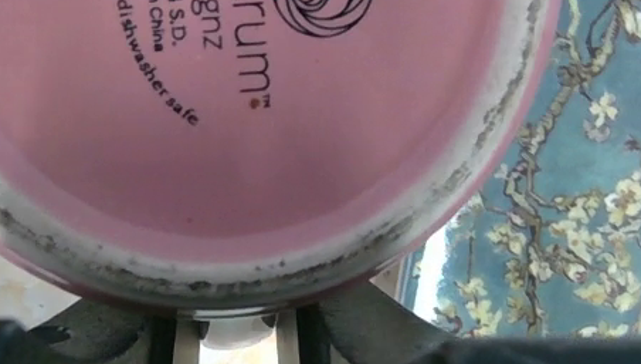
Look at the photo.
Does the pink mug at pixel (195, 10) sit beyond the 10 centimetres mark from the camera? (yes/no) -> no
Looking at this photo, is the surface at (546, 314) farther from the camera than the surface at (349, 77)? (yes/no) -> yes
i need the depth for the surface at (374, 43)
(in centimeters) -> ~8.3 centimetres
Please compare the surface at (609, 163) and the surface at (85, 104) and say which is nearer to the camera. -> the surface at (85, 104)
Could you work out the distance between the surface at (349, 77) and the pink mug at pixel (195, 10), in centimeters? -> ~2.2 centimetres
